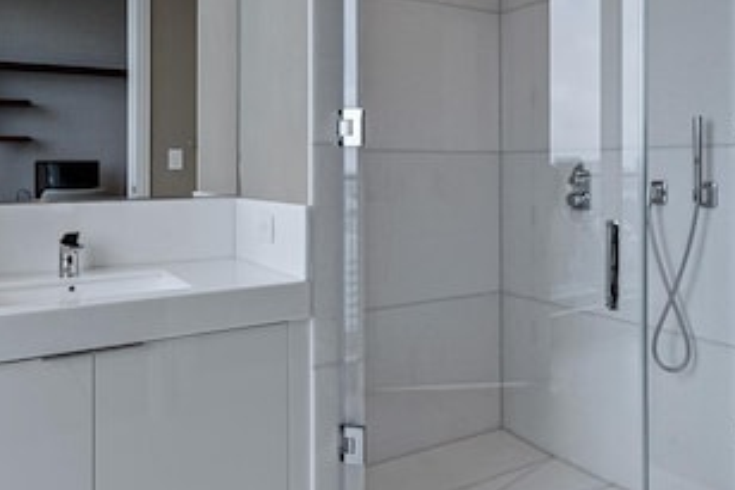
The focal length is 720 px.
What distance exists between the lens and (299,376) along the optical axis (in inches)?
78.6

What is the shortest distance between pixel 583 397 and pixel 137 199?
1.50 m

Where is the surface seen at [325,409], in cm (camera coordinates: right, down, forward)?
(-10, 44, 205)

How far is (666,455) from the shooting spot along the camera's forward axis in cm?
203

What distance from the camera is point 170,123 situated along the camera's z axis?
2304 millimetres

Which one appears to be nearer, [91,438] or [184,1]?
[91,438]

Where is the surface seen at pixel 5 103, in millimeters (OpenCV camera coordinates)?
(-1009, -406, 2119)

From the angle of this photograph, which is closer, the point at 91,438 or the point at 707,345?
the point at 91,438

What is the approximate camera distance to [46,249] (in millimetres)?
2179

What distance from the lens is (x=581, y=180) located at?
82.7 inches

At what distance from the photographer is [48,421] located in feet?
5.49

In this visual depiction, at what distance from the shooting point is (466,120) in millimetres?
2228

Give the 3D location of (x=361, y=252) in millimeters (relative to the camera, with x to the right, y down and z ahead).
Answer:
(-9, 15, 2097)

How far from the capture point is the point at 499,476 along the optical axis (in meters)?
2.24

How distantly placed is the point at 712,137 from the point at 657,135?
7.3 inches

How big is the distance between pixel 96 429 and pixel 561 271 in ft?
4.36

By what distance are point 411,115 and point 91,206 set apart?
99 centimetres

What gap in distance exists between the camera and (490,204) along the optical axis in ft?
7.39

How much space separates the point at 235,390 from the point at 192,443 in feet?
0.50

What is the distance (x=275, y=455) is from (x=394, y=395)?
42cm
